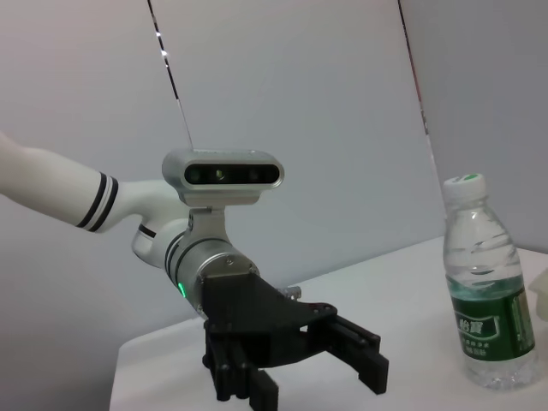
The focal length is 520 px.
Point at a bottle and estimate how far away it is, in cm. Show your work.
Position in the image: (484, 277)
Opposite edges: (465, 175), (505, 390)
Apparent size = √((505 − 465)² + (390 − 175)²) = 219 px
Actual size ≈ 17.9 cm
Depth = focal length × actual size ÷ apparent size = 520 × 17.9 ÷ 219 = 42.5 cm
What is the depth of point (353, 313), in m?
0.679
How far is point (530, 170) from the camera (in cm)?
70.8
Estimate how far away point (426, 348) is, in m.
0.535
